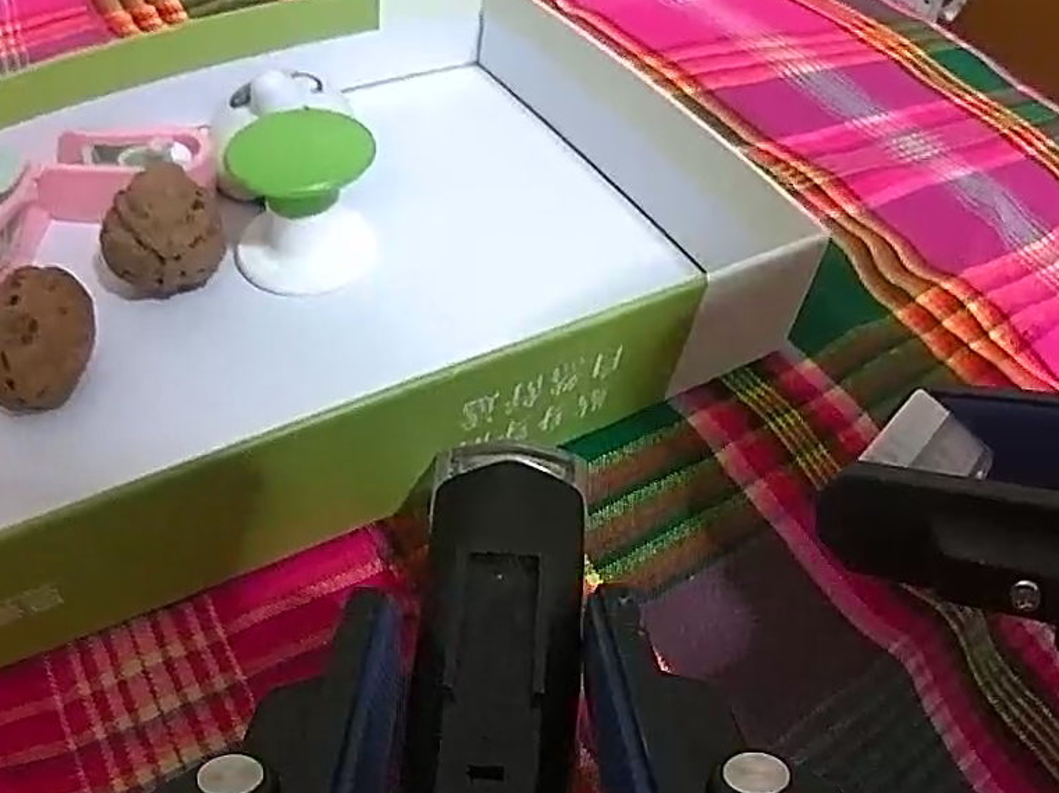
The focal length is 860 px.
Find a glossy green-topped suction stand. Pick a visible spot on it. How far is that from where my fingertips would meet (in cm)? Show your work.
Where the fingertips would meet: pixel (486, 618), depth: about 13.1 cm
Glossy green-topped suction stand: pixel (313, 244), depth: about 19.1 cm
Ahead = object depth - fingertip depth = 19.1 - 13.1 = 6.0 cm
Right of the fingertips: about -4.0 cm
Down from the fingertips: about -6.9 cm
Distance = sqrt(ahead^2 + right^2 + down^2) = sqrt(6.0^2 + (-4.0)^2 + (-6.9)^2) = 10.0 cm
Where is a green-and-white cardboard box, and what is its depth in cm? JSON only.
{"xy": [583, 256], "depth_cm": 20.8}
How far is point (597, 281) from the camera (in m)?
0.202
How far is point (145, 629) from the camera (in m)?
0.136
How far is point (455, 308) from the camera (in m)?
0.192
